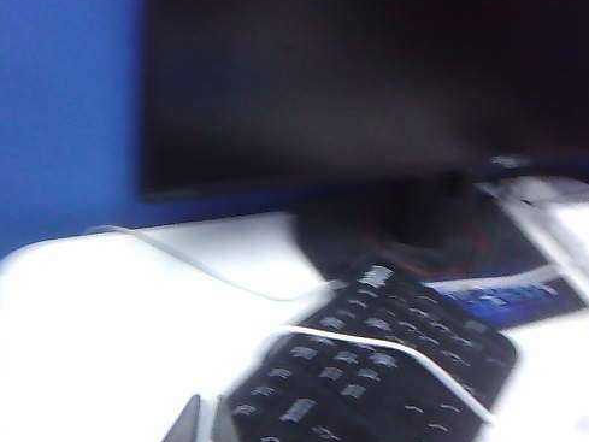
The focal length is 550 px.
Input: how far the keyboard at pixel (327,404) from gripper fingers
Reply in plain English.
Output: Straight-line range from the fingertips to the keyboard at pixel (327,404): 302 mm.
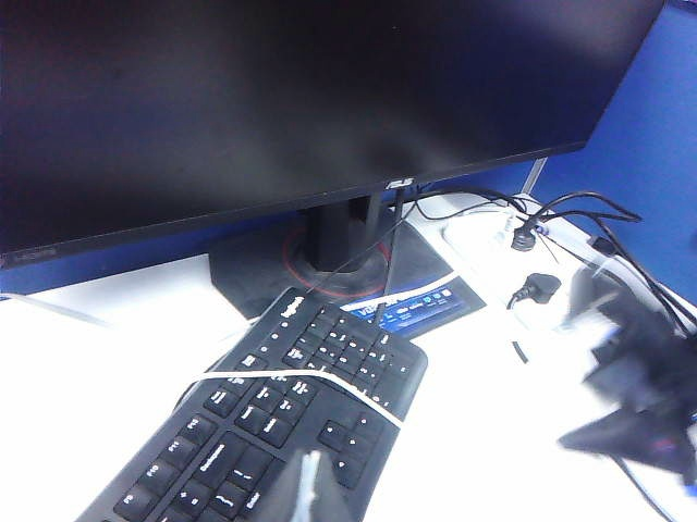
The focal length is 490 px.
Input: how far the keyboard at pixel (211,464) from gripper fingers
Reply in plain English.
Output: Straight-line range from the fingertips to the keyboard at pixel (211,464): 259 mm.
